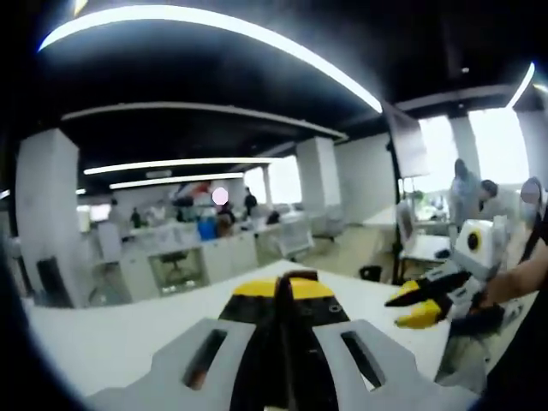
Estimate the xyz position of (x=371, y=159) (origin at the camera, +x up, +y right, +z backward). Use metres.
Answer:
(1.131, 2.529, -4.619)

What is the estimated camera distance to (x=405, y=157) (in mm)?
632

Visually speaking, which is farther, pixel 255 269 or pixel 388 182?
pixel 388 182

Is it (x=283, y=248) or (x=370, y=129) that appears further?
(x=370, y=129)

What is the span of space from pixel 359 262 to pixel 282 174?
15.981 ft

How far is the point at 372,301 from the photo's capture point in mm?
636

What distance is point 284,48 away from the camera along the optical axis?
4.031 ft

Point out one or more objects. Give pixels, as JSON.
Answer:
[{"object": "white counter", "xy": [111, 338]}]

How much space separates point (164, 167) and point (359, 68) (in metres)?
6.172

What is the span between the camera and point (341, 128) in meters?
4.332

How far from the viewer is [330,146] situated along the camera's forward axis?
4.813 meters

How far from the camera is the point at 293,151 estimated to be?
6.157m

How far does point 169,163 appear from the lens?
14.526 feet

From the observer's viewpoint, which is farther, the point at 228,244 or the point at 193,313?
the point at 228,244

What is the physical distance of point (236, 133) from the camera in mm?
3955

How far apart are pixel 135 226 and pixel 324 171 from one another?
621.0 centimetres

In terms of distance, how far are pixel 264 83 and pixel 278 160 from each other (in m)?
4.313

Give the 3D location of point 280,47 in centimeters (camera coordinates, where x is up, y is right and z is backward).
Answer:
(136.9, -0.9, -121.5)
